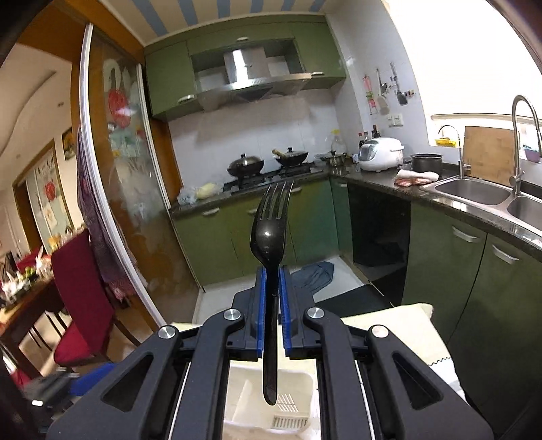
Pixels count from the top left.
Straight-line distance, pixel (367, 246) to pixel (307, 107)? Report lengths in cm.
152.3 cm
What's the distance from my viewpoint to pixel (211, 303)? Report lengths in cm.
161.6 cm
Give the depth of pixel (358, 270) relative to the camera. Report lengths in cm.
150.6 cm
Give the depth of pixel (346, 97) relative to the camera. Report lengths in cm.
163.7 cm
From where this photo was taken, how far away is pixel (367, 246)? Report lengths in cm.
125.8 cm
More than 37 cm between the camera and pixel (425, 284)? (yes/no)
Yes
